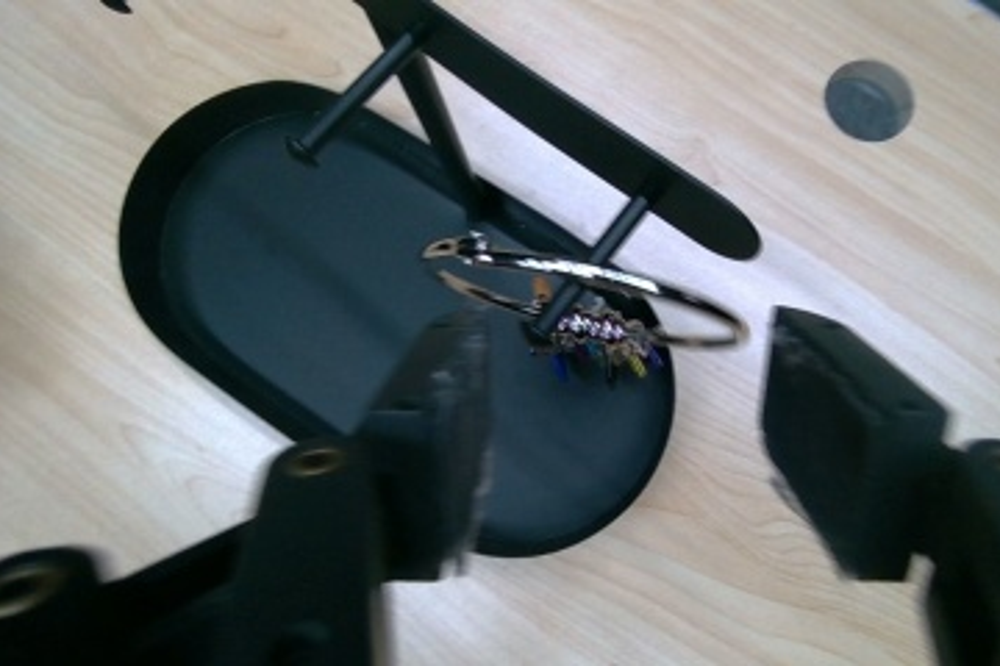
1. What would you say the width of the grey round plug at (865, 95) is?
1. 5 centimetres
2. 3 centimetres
1
